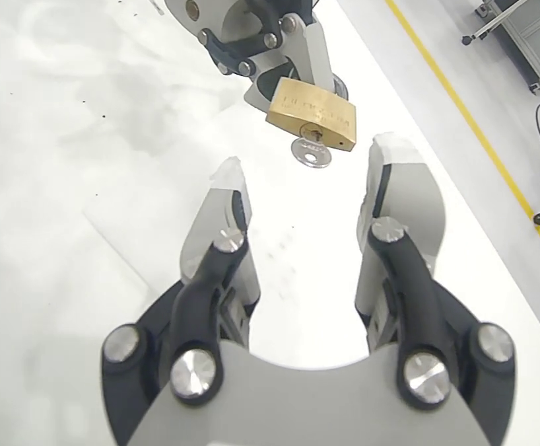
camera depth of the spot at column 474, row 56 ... 2178 millimetres.
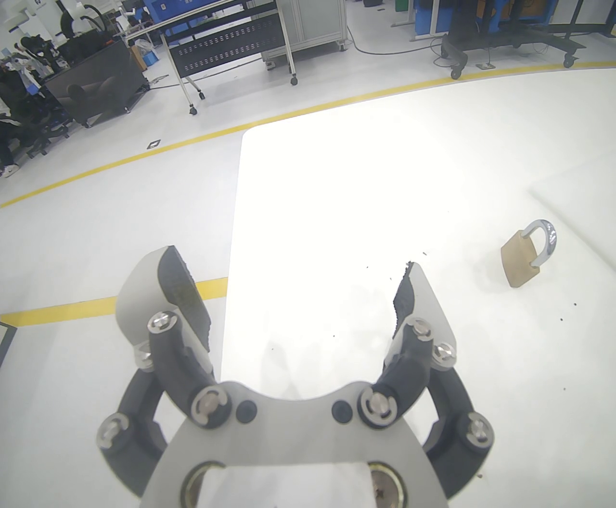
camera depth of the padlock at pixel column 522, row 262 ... 197 millimetres.
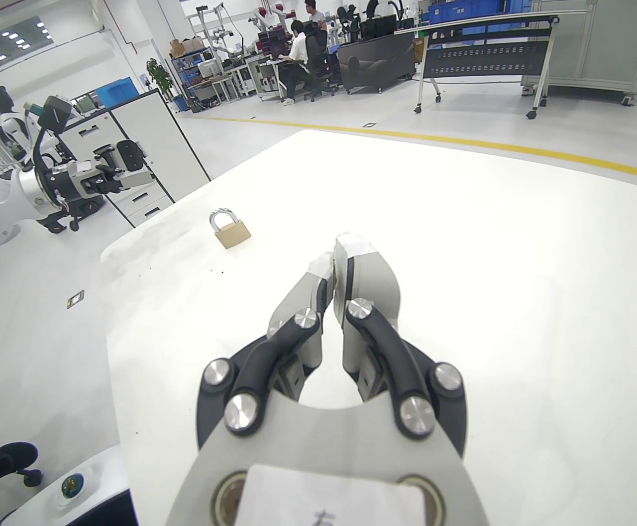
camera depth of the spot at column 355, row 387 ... 193 millimetres.
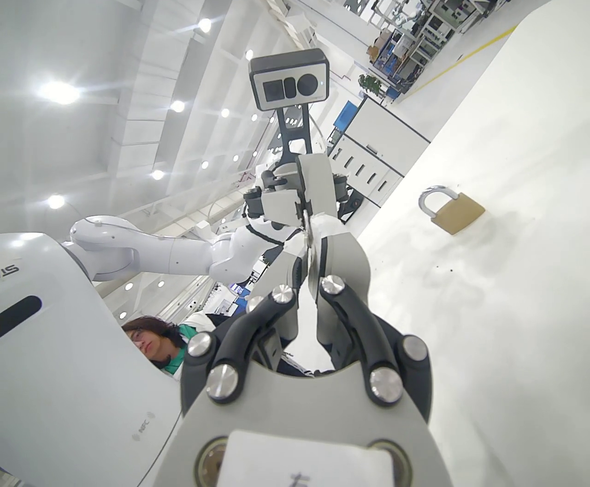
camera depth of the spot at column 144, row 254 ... 491 millimetres.
